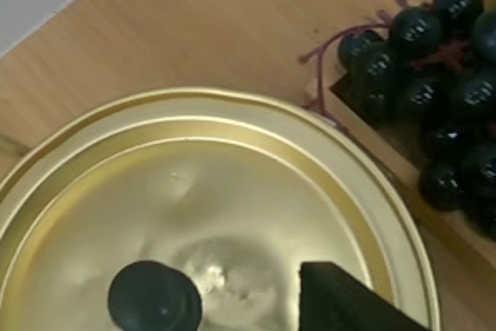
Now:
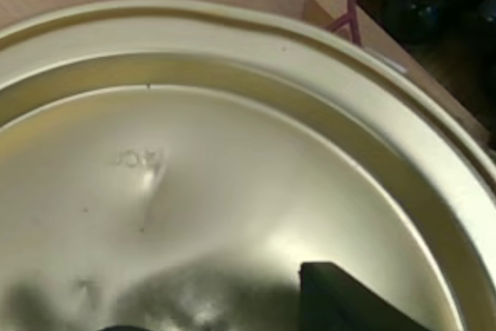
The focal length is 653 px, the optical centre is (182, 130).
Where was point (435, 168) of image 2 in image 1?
[353, 181]
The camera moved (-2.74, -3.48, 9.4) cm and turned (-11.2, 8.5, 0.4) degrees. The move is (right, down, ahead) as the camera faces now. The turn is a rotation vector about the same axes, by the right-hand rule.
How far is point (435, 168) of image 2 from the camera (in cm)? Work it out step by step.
In image 1: (353, 181)
Lens distortion: small
With the camera's turn undone = (353, 181) rotated by (11.2, -8.5, -0.4) degrees = (253, 52)
Parallax in x = 253 - 435 = -182 px
Pixels from centre = 253 - 182 = 71 px
Depth = (focal length * move right - pixels from centre * move ahead) / parallax = (653 * (-2.74) - 71 * 9.4) / (-182) = (-1789.22 - 667.4) / (-182) = -2456.62 / (-182) = 13.5 cm
